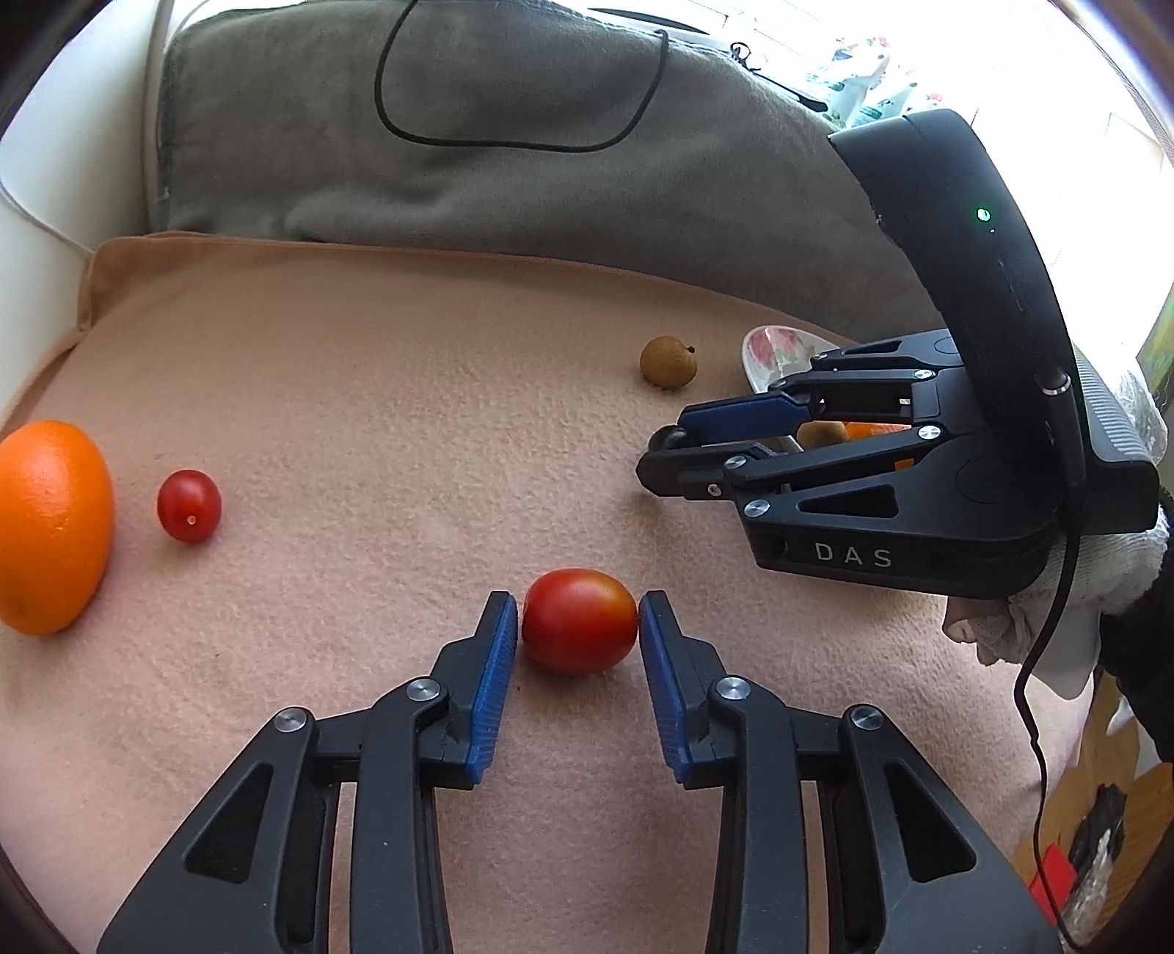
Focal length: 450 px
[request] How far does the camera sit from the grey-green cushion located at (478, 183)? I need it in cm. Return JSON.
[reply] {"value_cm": 22.1}
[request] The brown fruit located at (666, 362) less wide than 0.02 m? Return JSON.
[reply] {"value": false}
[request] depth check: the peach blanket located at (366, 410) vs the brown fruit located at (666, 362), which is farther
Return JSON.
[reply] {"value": "brown fruit"}
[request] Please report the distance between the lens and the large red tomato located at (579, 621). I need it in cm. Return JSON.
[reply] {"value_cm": 11.1}
